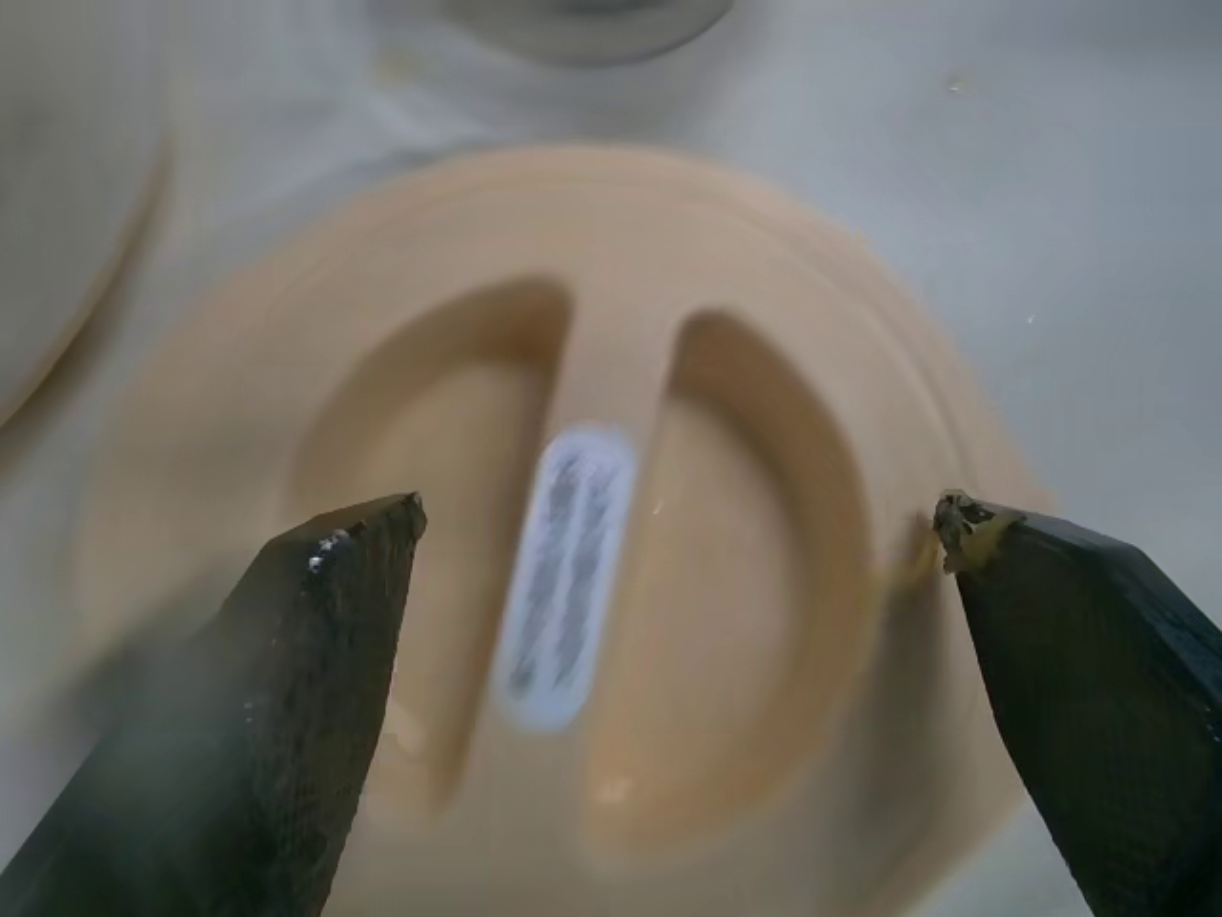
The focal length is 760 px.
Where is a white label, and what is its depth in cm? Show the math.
Position in the image: (566, 564)
Edges: (530, 730), (596, 428)
Span in pixels = sqrt((596 - 530)^2 + (730 - 428)^2) = 309 px
True span: about 3.7 cm
Distance = focal length * true span / span in pixels = 760 * 3.7 / 309 = 9.1 cm
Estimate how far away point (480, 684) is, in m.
0.097
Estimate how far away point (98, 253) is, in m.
0.118
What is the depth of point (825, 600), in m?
0.099
